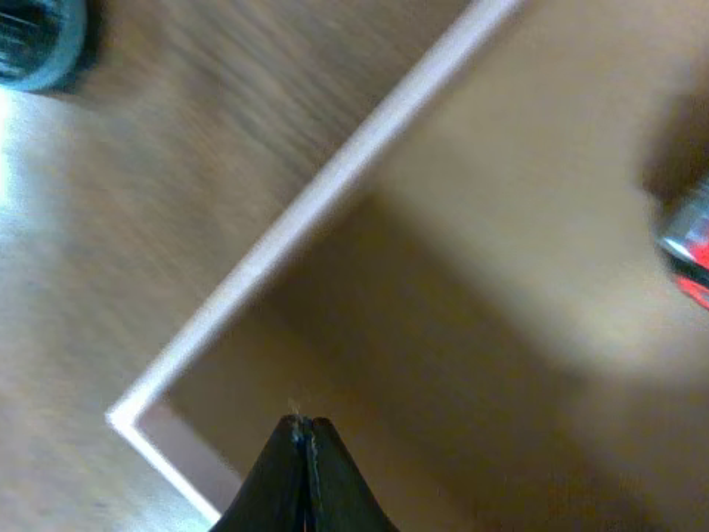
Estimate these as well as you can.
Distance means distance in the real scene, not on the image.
From point (656, 175) to point (256, 130) it is 14.1 centimeters.
From point (678, 107) to point (273, 464) it is 17.4 centimeters.
From point (556, 110) to point (458, 485) it is 14.5 centimeters.
The z-distance from the camera to point (458, 485) is 19.5 centimeters.
Looking at point (461, 367) and point (273, 464), the one further back is point (461, 367).
The distance between the camera and point (656, 175) comes out to 17.1 centimeters.
